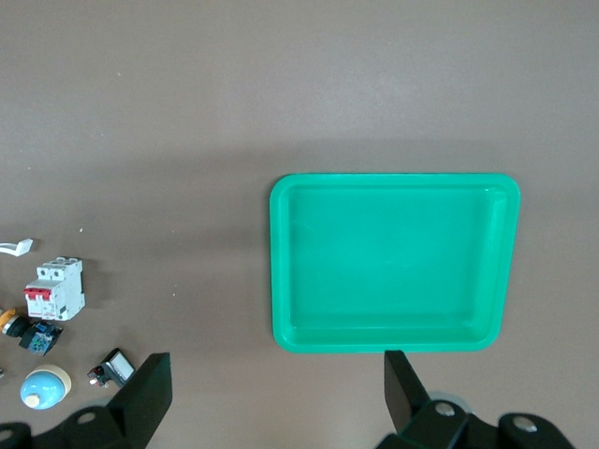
### Let me know the depth of point (276, 406). Measure in cm.
58.7

### Identify whichever of point (524, 66) and point (361, 401) lies farther from the camera.
point (361, 401)

### From this vantage point, how far off is point (557, 185) in cm?
49.6

### Looking at this photo, what's the depth of point (276, 204) in cm?
48.0

